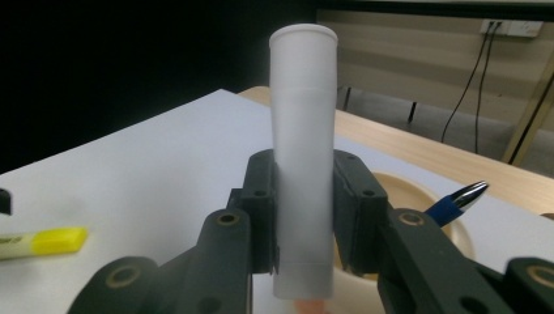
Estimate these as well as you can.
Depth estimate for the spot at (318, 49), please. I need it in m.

0.085 metres

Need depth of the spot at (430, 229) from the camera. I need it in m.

0.064 metres

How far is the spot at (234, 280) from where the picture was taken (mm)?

48 millimetres

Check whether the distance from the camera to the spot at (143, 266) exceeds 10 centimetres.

no

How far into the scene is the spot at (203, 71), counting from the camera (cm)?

84.4 centimetres

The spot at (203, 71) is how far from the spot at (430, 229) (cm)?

86.4 centimetres

